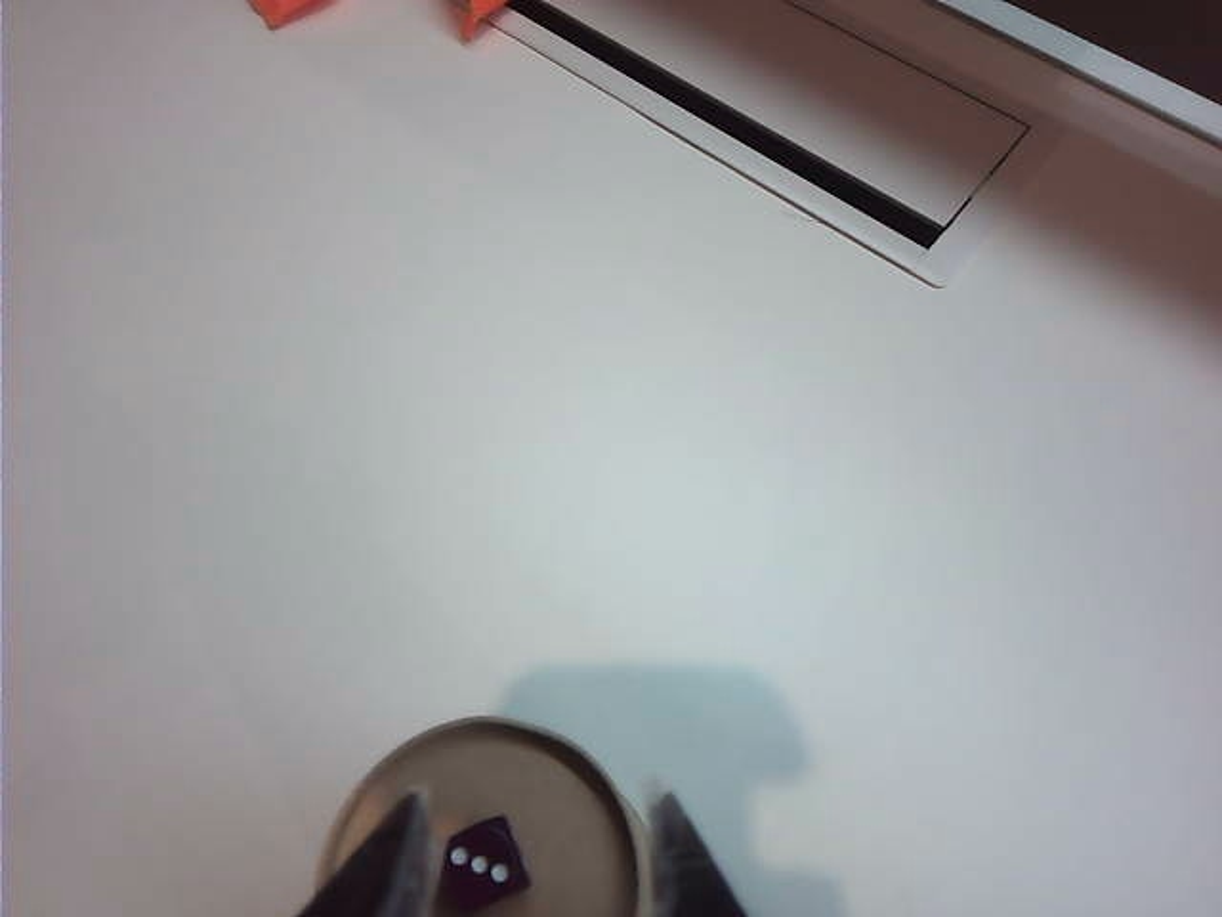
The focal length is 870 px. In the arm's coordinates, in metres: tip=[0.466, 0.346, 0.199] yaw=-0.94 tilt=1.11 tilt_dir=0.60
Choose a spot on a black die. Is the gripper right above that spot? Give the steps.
Black die: at (485, 820)
Where the gripper would land: (549, 866)
Gap right in the picture ≈ -0.012 m
Gap up in the picture ≈ 0.006 m
Picture right, in the arm's axes = (cos(yaw), sin(yaw)) = (cos(-0.94), sin(-0.94)) = (0.590, -0.808)
Picture up, in the arm's axes = (-sin(yaw), cos(yaw)) = (0.808, 0.590)
Move = gap right × picture right + gap up × picture up = -0.012 × (0.590, -0.808) + 0.006 × (0.808, 0.590) = (-0.002, 0.013) m
Goal = tip + move = (0.466, 0.346) + (-0.002, 0.013) = (0.464, 0.359) m
Distance to move = √((-0.002)² + 0.013²) = 0.013 m
Lined up (within 0.02 m)? 0.013 < 0.02, so yes
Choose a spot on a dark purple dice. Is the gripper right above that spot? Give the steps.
Dark purple dice: at (482, 864)
Where the gripper would land: (549, 866)
Gap right in the picture ≈ -0.011 m
Gap up in the picture ≈ -0.001 m
Picture right, in the arm's axes = (cos(yaw), sin(yaw)) = (cos(-0.94), sin(-0.94)) = (0.590, -0.808)
Picture up, in the arm's axes = (-sin(yaw), cos(yaw)) = (0.808, 0.590)
Move = gap right × picture right + gap up × picture up = -0.011 × (0.590, -0.808) + (-0.001) × (0.808, 0.590) = (-0.007, 0.008) m
Goal = tip + move = (0.466, 0.346) + (-0.007, 0.008) = (0.459, 0.354) m
Distance to move = √((-0.007)² + 0.008²) = 0.011 m
Lined up (within 0.02 m)? 0.011 < 0.02, so yes
